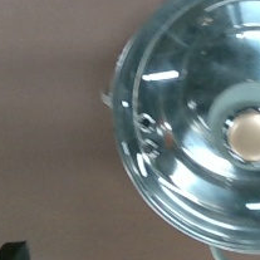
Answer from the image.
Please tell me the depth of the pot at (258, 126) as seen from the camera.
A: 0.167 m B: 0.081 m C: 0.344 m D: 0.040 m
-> C
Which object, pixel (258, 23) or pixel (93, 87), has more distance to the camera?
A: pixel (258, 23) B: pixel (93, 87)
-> B
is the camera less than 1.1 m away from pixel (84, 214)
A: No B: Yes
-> B
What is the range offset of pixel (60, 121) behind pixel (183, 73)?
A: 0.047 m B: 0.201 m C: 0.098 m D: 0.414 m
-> C
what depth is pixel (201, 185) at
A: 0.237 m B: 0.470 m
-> B
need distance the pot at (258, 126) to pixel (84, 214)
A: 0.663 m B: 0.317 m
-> B
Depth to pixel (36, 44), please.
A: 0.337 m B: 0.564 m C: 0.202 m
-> B
